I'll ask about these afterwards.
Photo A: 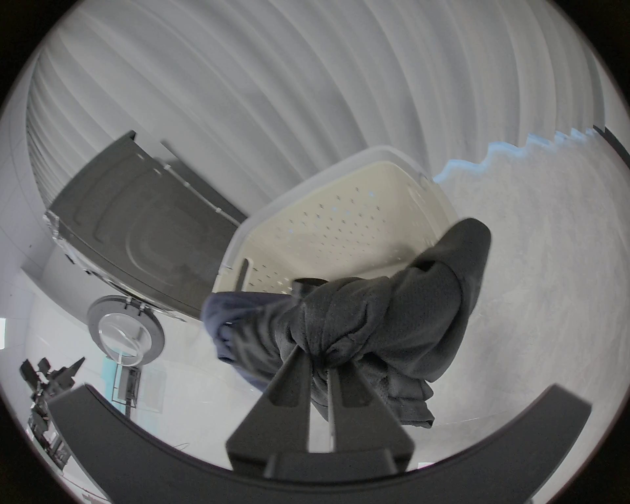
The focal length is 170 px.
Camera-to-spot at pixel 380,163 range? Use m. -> Roughly 0.253 metres from the viewpoint.
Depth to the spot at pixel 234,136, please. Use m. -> Depth: 0.511 metres.
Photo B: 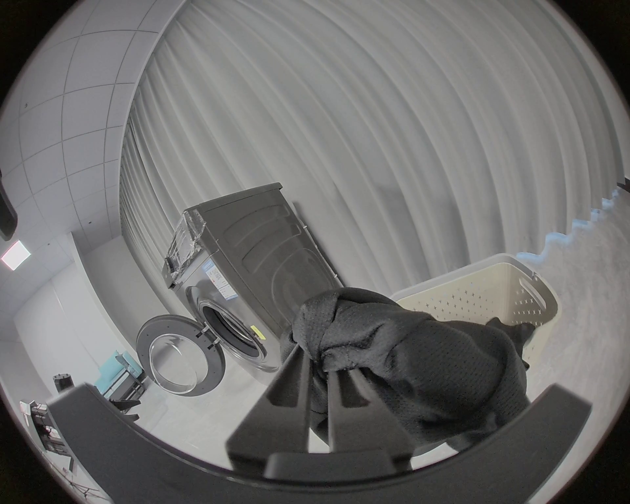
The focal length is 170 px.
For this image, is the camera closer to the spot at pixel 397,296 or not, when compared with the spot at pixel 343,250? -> yes
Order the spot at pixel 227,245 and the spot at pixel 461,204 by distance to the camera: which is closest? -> It looks like the spot at pixel 227,245 is nearer.
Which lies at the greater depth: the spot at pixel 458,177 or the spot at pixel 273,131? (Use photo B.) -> It would be the spot at pixel 273,131.
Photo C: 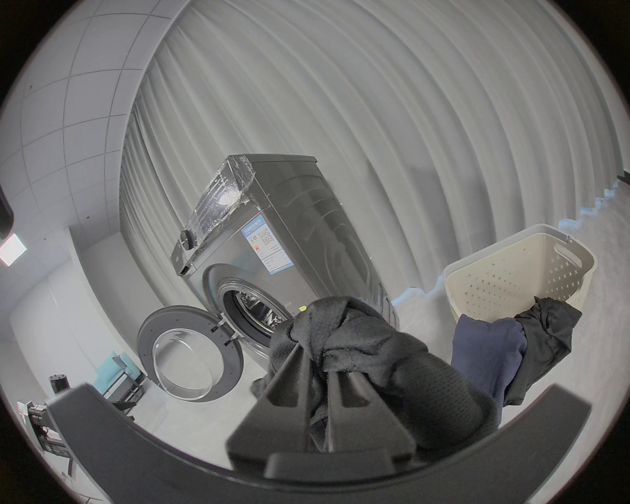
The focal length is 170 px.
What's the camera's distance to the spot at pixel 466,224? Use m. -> Maybe 0.609 metres.
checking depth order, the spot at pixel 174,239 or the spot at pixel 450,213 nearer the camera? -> The spot at pixel 450,213, it seems.
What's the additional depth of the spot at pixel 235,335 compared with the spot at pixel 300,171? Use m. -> The spot at pixel 235,335 is 0.157 metres farther back.
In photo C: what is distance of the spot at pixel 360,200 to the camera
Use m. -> The camera is 0.787 metres from the spot at pixel 360,200.
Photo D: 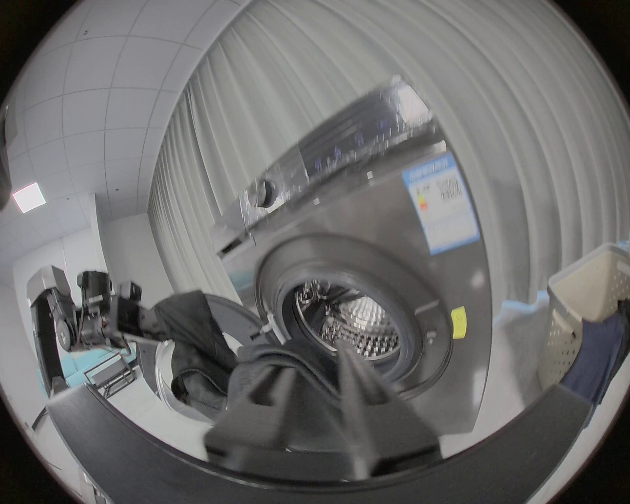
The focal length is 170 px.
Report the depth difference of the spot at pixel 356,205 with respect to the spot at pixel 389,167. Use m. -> That's about 0.040 metres.
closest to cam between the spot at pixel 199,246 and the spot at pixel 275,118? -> It looks like the spot at pixel 275,118 is nearer.
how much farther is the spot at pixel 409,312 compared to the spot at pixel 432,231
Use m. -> Roughly 0.055 metres farther from the camera.
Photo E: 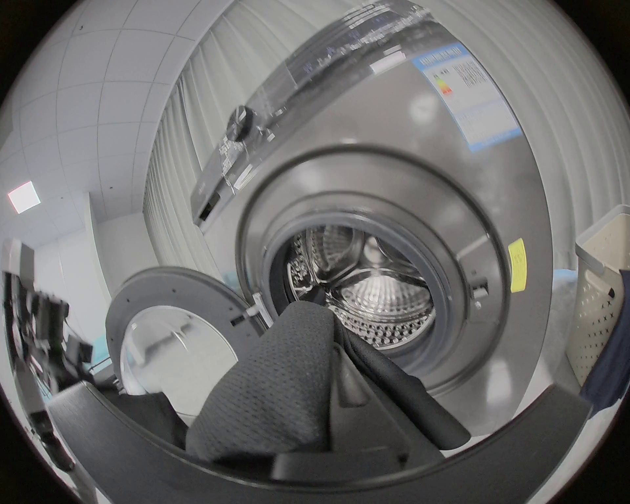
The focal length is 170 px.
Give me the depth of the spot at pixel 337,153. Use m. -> 0.178 metres.
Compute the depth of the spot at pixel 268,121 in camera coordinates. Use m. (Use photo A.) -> It's about 0.519 metres away.
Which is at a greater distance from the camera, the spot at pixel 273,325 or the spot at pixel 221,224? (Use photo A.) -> The spot at pixel 221,224, it's more distant.
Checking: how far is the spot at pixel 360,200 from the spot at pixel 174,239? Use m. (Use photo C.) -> Estimated: 1.781 metres.
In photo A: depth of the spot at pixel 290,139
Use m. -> I'd say 0.557 metres.
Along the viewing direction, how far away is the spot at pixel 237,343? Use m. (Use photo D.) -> Close to 0.405 metres.
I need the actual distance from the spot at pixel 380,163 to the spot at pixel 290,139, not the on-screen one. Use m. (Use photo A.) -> I get 0.450 metres.
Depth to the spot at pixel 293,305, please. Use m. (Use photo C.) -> Depth: 0.384 metres.
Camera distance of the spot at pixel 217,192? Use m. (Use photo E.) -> Roughly 0.298 metres from the viewpoint.
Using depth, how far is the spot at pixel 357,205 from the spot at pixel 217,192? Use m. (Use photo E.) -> My estimate is 0.271 metres.
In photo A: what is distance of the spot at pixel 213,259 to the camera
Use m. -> About 0.545 metres.
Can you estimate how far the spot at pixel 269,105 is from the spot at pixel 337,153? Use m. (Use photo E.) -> Approximately 0.123 metres.
